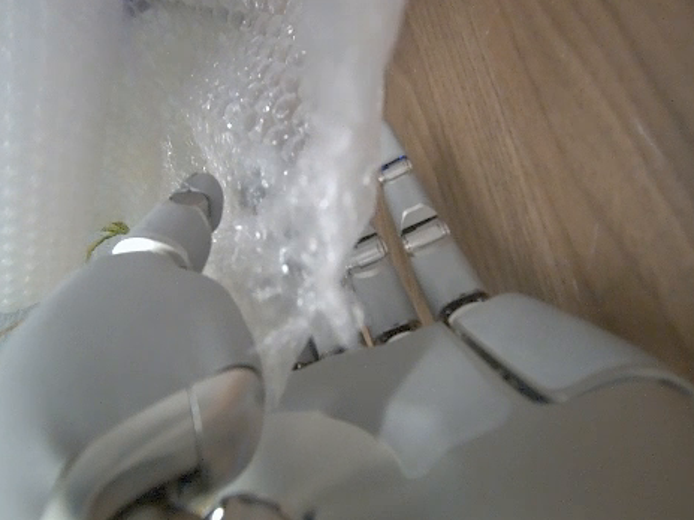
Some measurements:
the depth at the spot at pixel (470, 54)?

About 18cm

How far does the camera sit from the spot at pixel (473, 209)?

About 18cm

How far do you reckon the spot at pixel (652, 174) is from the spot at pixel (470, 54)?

About 10cm

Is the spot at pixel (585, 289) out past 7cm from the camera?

Yes

